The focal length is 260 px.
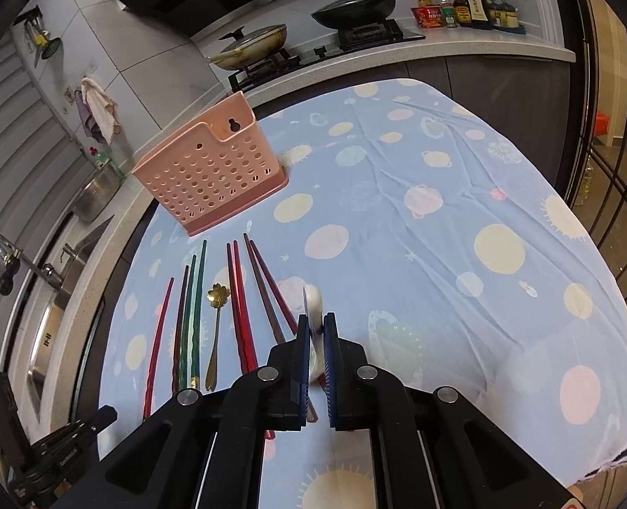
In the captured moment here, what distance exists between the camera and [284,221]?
12.35 inches

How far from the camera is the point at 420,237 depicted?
0.228 metres

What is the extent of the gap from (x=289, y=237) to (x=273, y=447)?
0.217 metres

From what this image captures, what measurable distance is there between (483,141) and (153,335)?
1.704 ft

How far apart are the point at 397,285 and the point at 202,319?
0.699ft

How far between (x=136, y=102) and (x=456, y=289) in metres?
1.038

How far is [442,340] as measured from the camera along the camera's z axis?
167 millimetres

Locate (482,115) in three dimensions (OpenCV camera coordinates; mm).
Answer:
(535, -446, 604)

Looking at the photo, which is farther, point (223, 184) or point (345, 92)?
point (345, 92)

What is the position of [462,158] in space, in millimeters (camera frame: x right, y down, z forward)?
(184, -120, 268)

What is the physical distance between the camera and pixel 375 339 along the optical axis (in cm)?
19.0

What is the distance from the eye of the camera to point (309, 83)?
612mm

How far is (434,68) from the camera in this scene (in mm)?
529

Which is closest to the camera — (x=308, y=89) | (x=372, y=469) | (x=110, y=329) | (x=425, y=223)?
(x=372, y=469)

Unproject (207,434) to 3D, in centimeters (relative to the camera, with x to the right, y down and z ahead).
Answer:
(-3.0, 5.0, 5.5)

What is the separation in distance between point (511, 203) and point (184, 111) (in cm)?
110.3

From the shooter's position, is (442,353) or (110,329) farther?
(110,329)

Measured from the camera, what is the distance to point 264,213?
34.1 cm

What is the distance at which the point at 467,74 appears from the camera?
51.2 centimetres

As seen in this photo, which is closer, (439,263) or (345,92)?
(439,263)

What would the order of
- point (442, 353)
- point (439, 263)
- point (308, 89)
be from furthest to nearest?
point (308, 89) → point (439, 263) → point (442, 353)

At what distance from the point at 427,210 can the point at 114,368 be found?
0.480m

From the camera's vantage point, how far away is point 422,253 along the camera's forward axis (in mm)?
218
